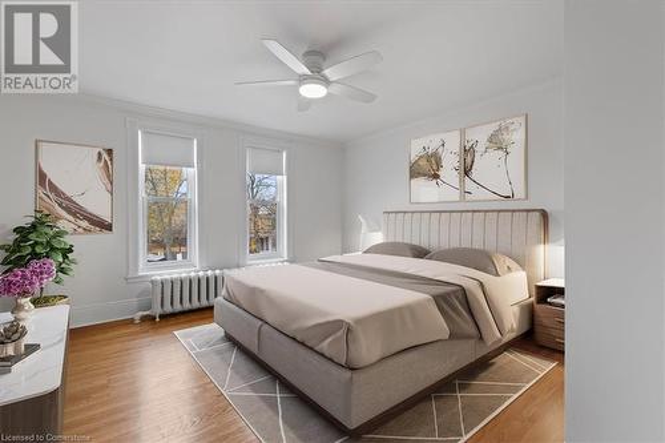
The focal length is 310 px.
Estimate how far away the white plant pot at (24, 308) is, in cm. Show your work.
Opposite edges: (24, 297), (24, 322)
True size ≈ 14.5 cm
Apparent size = 322 - 297 = 25 px
Distance = focal length × true size / apparent size = 310 × 14.5 / 25 = 179.8 cm
